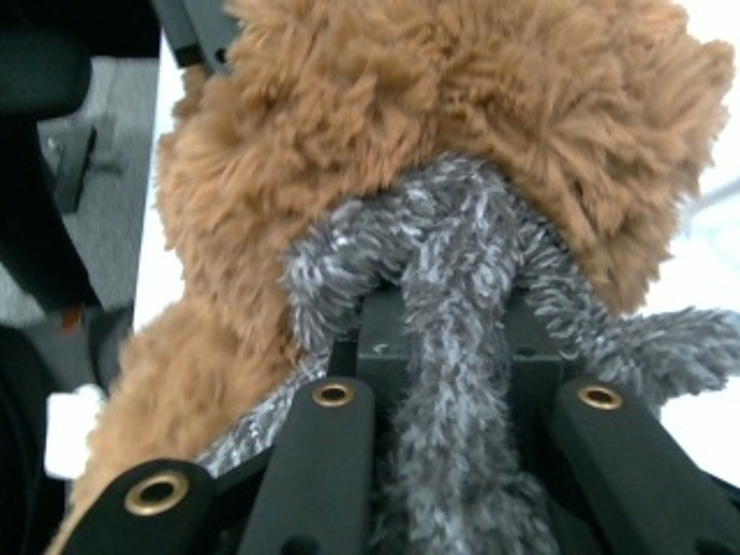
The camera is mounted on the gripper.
Question: Distance of the grey knitted scarf at (452, 267) from the lens?
Options: 260 millimeters | 125 millimeters | 86 millimeters | 180 millimeters
Answer: 86 millimeters

Question: Find the distance between the point at (604, 403) and the grey knitted scarf at (452, 267).
Options: 67 millimeters | 32 millimeters | 140 millimeters | 15 millimeters
Answer: 32 millimeters

Question: I'm trying to figure out if the point at (3, 461) or the point at (674, 193) is closer to the camera. Which?
Options: the point at (674, 193) | the point at (3, 461)
Answer: the point at (674, 193)

Question: closer to camera: the point at (287, 216) or the point at (604, 403)?
Options: the point at (604, 403) | the point at (287, 216)
Answer: the point at (604, 403)

Question: What's the z-distance of the point at (639, 77) from the camera?
Options: 22 millimeters | 45 millimeters | 93 millimeters
Answer: 93 millimeters

